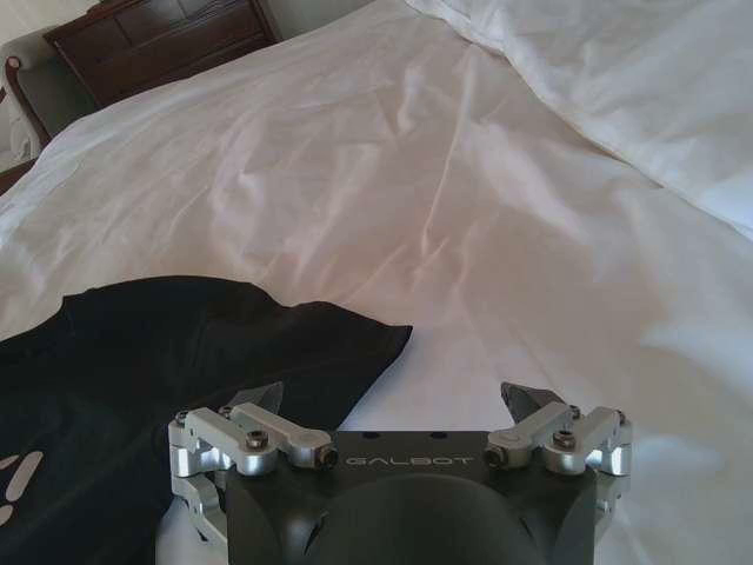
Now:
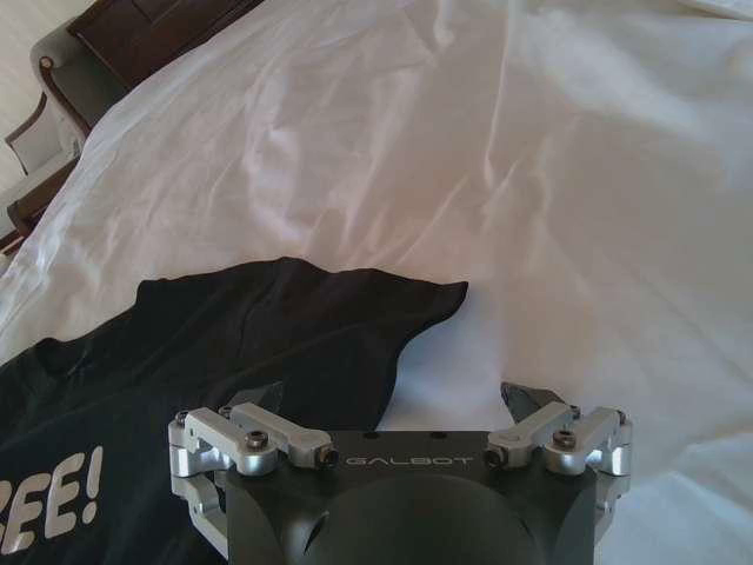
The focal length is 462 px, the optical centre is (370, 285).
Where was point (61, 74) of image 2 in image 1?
[27, 77]
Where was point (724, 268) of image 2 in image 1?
[581, 342]
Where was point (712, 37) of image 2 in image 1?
[600, 169]
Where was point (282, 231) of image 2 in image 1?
[238, 266]
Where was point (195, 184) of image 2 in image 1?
[159, 210]
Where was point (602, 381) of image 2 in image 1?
[485, 418]
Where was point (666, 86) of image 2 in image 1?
[565, 199]
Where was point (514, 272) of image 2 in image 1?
[431, 326]
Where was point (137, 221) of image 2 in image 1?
[92, 235]
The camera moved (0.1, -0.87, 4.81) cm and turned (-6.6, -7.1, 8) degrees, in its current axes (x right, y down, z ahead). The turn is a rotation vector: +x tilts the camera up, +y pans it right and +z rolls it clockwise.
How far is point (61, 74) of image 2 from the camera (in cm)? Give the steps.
Same point in image 1: (27, 77)
Lens distortion: small
Corrected for the turn = (27, 77) rotated by (6.6, 7.1, -8) degrees = (66, 76)
Shift in x = 66 - 61 = 5 px, too small to triangulate
Depth ≈ 248.5 cm
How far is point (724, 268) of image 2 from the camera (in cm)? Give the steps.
Same point in image 1: (581, 342)
Lens distortion: small
Corrected for the turn = (581, 342) rotated by (6.6, 7.1, -8) degrees = (656, 255)
Shift in x = 656 - 724 = -68 px
Pixels from centre = 656 - 370 = 286 px
Depth = (focal length × move right - pixels from centre × move ahead) / shift = (462 × 0.1 - 286 × 4.81) / (-68) = (46.2 - 1375.66) / (-68) = -1329.46 / (-68) = 19.6 cm
